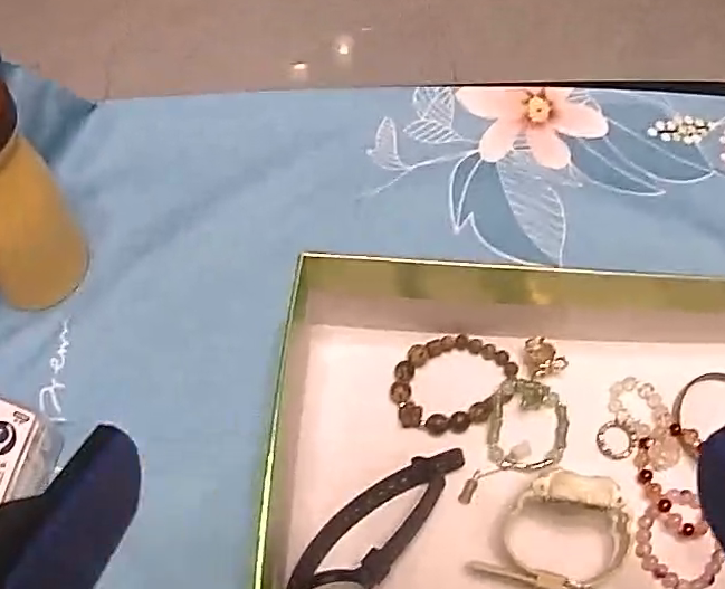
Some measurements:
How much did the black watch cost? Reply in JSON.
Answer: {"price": null, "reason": "can't tell from the photo"}
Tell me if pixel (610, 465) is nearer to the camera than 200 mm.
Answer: No.
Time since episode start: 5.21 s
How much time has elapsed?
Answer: 5.21 s
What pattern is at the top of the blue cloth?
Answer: Pink flower with white-outlined leaves
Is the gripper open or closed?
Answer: Open
